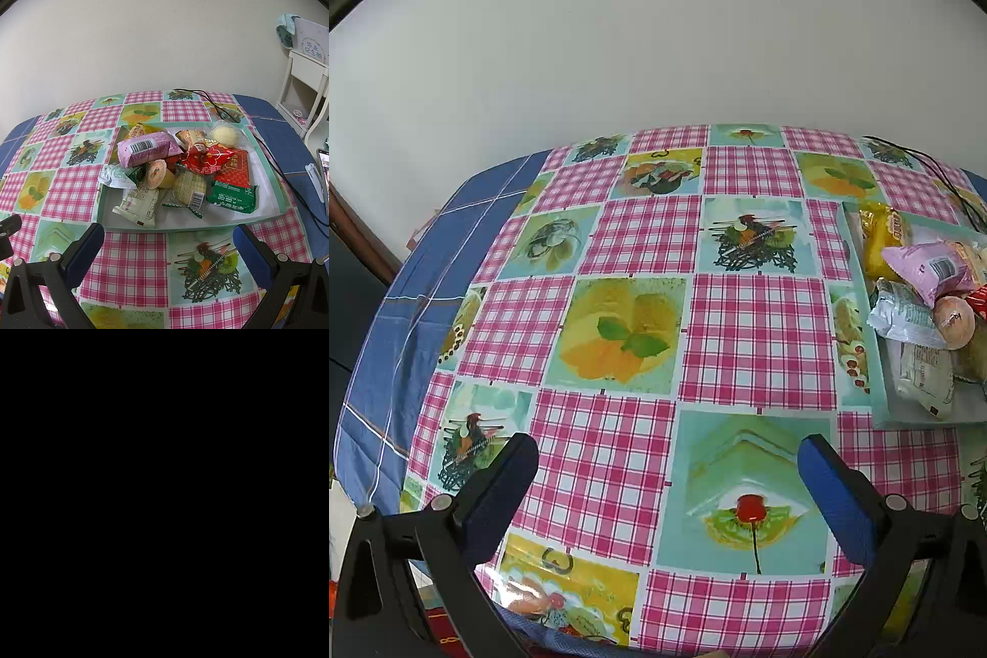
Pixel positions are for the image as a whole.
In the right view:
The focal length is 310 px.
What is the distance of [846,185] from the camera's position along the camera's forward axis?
1.039 ft

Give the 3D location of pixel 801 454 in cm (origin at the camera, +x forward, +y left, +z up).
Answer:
(10.0, -5.3, -4.6)

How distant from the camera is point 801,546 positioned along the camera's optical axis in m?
0.151

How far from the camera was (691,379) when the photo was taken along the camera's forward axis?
23.6cm

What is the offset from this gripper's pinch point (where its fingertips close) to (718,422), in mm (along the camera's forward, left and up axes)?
(86, -41, -25)

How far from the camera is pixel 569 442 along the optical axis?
0.227 metres

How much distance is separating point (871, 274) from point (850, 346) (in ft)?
0.239

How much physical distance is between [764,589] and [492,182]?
2.440ft

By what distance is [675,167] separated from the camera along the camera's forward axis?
0.388 metres

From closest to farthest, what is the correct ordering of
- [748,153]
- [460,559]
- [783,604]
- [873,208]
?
[460,559]
[783,604]
[873,208]
[748,153]

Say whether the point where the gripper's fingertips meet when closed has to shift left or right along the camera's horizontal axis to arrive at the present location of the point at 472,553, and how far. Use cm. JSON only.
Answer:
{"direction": "left", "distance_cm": 5.1}

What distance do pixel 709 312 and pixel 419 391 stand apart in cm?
34.5

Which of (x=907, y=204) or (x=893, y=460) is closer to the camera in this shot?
(x=893, y=460)

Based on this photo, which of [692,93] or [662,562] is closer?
[662,562]

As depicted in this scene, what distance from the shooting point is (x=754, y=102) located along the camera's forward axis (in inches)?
15.69

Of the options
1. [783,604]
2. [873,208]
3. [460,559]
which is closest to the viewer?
[460,559]

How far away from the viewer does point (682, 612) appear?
0.141 m

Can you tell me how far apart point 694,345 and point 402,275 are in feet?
1.878

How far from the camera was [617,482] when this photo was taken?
20.3 centimetres

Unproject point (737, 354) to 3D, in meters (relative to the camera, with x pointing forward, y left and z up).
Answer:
(0.241, -0.062, -0.020)

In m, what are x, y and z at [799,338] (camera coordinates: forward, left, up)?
(0.236, -0.116, -0.007)

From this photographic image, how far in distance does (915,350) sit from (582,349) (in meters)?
0.286

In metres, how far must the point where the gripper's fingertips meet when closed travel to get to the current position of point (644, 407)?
0.106

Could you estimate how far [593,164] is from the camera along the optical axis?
444mm

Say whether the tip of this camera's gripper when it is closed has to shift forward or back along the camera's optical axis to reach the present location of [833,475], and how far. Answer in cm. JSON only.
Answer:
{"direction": "back", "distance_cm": 5.3}

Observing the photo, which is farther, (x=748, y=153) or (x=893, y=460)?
(x=748, y=153)

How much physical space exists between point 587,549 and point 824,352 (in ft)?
0.778
